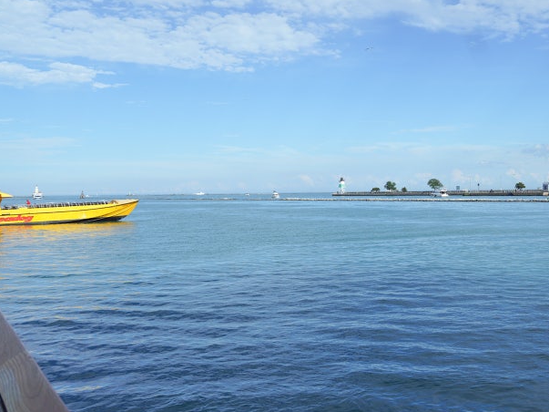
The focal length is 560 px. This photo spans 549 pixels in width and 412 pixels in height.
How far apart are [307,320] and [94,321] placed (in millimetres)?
5516

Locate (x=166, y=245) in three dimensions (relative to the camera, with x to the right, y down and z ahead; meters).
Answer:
(-7.17, 2.64, 38.03)

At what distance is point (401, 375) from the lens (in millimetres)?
9959

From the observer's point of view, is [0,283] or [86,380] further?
[0,283]

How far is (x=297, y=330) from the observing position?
13.4 m

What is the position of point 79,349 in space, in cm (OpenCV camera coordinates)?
(-413, 305, 1235)

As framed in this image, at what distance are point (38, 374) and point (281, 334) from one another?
393 inches

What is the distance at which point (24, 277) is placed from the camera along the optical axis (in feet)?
77.3

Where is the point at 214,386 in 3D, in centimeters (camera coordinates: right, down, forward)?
(-101, 307, 973)

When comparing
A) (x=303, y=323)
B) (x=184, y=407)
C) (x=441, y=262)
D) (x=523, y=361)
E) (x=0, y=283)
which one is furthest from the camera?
(x=441, y=262)

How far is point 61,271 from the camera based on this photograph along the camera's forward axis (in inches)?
1008

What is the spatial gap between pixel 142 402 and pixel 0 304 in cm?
1019

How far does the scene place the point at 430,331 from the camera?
12999 mm

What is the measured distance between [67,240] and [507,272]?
3289cm

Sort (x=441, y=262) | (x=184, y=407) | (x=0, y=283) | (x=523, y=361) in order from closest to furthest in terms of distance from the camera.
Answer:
(x=184, y=407)
(x=523, y=361)
(x=0, y=283)
(x=441, y=262)

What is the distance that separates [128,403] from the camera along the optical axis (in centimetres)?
912

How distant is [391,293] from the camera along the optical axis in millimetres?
18174

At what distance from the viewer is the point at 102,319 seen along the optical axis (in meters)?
15.2

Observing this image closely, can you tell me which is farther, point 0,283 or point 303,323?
point 0,283

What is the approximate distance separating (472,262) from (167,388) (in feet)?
65.5

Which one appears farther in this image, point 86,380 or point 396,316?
point 396,316

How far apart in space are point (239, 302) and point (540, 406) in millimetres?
10192

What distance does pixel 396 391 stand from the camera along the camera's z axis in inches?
365
